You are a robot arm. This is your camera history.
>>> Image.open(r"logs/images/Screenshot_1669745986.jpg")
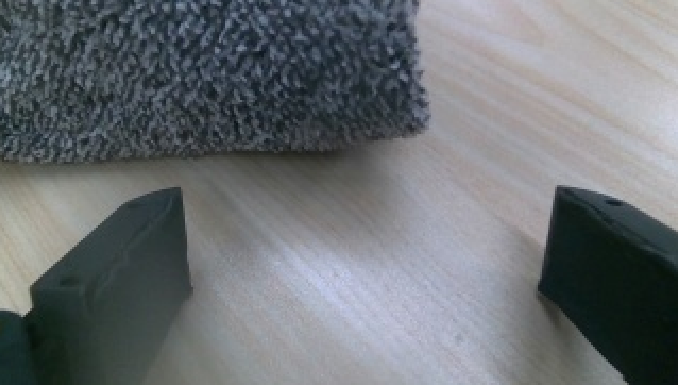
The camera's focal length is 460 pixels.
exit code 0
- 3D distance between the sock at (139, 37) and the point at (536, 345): 10 cm.
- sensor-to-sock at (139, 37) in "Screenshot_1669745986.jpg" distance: 8 cm.
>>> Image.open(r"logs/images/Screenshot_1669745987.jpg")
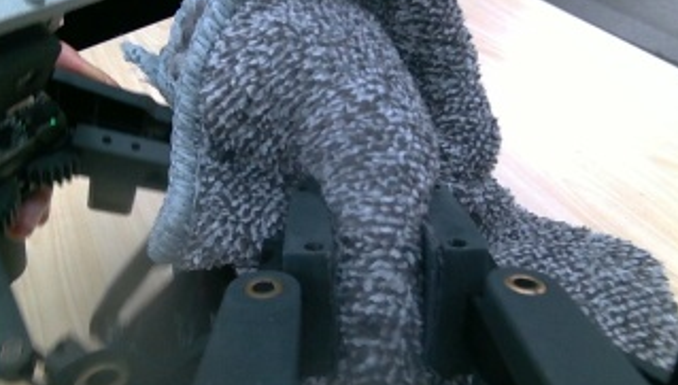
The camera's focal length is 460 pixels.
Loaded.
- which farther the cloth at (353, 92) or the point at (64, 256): The point at (64, 256).
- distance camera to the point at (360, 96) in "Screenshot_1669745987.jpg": 9 cm.
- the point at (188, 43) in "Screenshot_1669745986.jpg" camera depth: 8 cm.
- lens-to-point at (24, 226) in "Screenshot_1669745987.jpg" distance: 17 cm.
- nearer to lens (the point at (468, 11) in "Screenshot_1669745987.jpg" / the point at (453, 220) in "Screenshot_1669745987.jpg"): The point at (453, 220) in "Screenshot_1669745987.jpg".
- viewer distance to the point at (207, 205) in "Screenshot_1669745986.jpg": 11 cm.
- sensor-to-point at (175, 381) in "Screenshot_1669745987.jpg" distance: 6 cm.
